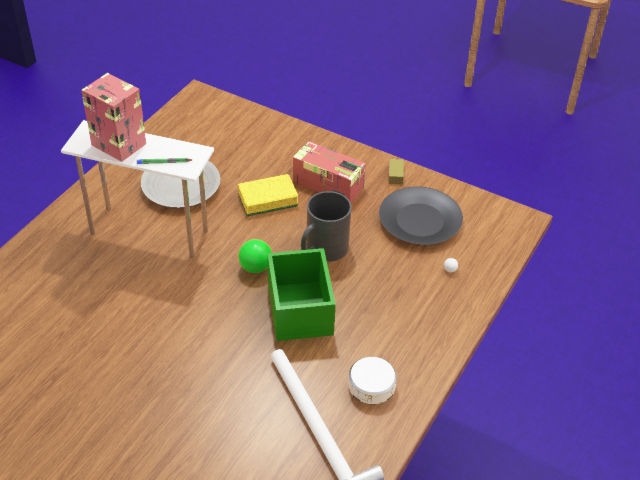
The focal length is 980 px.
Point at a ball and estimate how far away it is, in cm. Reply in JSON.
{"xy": [254, 256], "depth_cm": 190.0}
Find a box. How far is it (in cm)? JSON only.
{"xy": [114, 116], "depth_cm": 175.7}
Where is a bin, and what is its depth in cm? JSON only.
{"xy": [297, 288], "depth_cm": 191.7}
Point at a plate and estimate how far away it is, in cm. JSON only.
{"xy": [420, 215], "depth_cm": 206.9}
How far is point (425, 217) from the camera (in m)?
2.065
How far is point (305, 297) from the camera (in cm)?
190.1
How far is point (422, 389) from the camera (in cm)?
175.7
